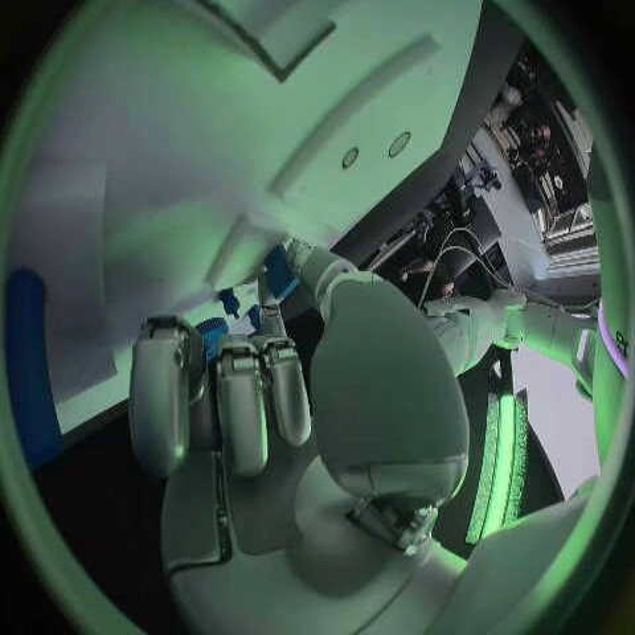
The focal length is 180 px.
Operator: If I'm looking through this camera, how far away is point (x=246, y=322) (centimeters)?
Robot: Approximately 25.4 cm
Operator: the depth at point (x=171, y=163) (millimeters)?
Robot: Approximately 39 mm
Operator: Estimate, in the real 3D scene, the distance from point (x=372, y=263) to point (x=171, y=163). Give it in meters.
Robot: Approximately 1.595 m
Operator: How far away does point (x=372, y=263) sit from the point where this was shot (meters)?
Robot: Approximately 1.489 m
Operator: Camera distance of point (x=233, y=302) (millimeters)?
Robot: Approximately 140 mm
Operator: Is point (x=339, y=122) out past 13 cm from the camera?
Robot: Nope
